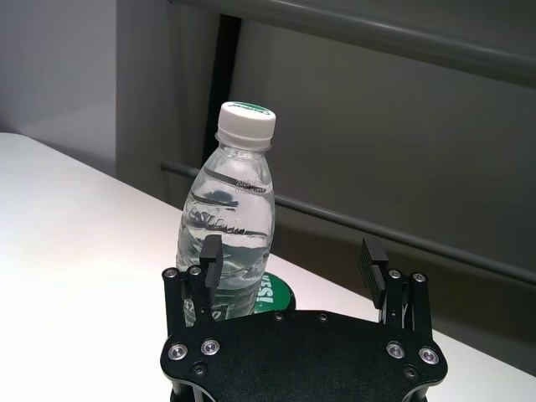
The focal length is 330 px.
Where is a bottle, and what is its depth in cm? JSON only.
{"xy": [230, 221], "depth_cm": 18.4}
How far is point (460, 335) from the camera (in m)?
0.931
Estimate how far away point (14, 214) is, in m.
0.401
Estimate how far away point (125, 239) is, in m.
0.406
